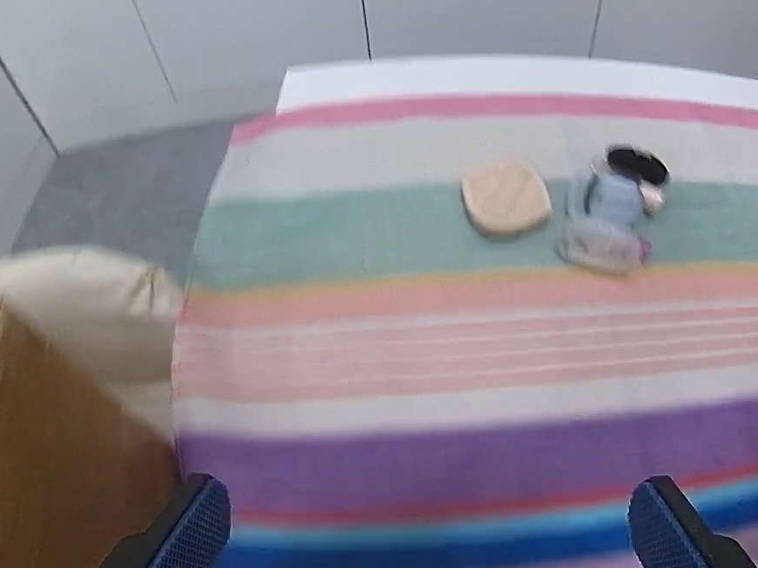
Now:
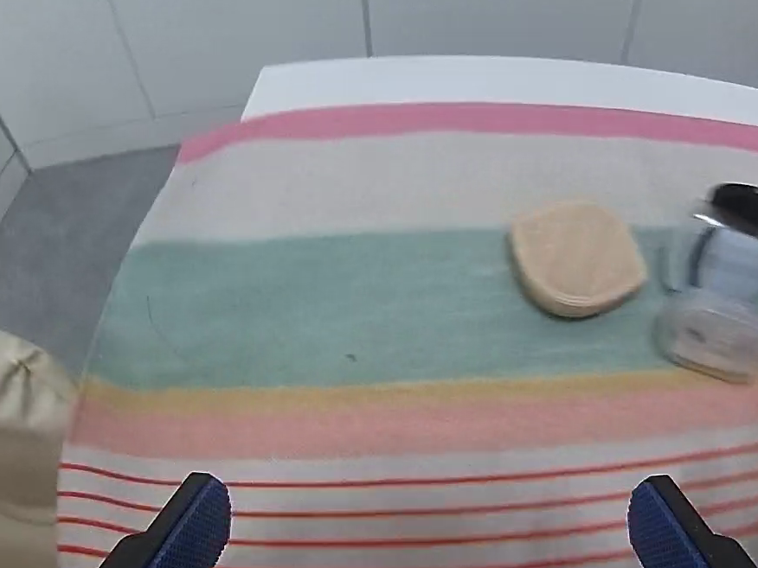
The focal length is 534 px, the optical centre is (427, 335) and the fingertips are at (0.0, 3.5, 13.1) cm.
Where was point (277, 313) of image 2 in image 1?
[311, 238]
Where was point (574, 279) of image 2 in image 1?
[501, 211]
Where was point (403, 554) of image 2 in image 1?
[394, 378]
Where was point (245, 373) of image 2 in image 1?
[293, 275]
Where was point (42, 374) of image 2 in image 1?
[160, 283]
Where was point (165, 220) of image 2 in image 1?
[229, 185]
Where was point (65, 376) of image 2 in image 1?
[173, 283]
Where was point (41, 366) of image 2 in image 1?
[159, 276]
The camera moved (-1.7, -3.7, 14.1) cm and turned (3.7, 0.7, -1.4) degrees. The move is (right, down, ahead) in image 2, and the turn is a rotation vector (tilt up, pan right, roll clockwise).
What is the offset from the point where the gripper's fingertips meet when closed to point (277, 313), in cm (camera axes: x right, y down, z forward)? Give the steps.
Match in image 1: (311, 238)
Lens distortion: small
With the camera's turn undone = (311, 238) rotated by (-3.7, -0.7, 1.4) degrees = (307, 270)
Shift in y = 270 - 313 = -43 px
Pixels from centre = 270 - 335 = -65 px
Depth = (focal length * move down - pixels from centre * move ahead) / shift = (534 * (-3.7) - (-65) * 14.1) / (-43) = (-1975.8 - (-916.5)) / (-43) = -1059.3 / (-43) = 24.6 cm
Right of the camera ≈ -7.2 cm
Down from the camera ≈ -1.1 cm
Offset = (right, down, depth) - fingertips = (-7.2, -1.1, 24.6) - (0.0, 3.5, 13.1) = (-7.2, -4.6, 11.5) cm
Is that point where the fingertips would close? no
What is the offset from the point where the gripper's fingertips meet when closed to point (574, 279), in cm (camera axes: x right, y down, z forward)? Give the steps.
Match in image 1: (501, 211)
Lens distortion: small
With the camera's turn undone = (501, 211) rotated by (-3.7, -0.7, 1.4) degrees = (496, 249)
Shift in x = 496 - 574 = -78 px
Pixels from centre = 496 - 427 = 69 px
Depth = (focal length * move right - pixels from centre * move ahead) / shift = (534 * (-1.7) - 69 * 14.1) / (-78) = (-907.8 - 972.9) / (-78) = -1880.7 / (-78) = 24.1 cm
Right of the camera ≈ 6.8 cm
Down from the camera ≈ -2.6 cm
Offset = (right, down, depth) - fingertips = (6.8, -2.6, 24.1) - (0.0, 3.5, 13.1) = (6.8, -6.1, 11.0) cm
Is that point where the fingertips would close? no
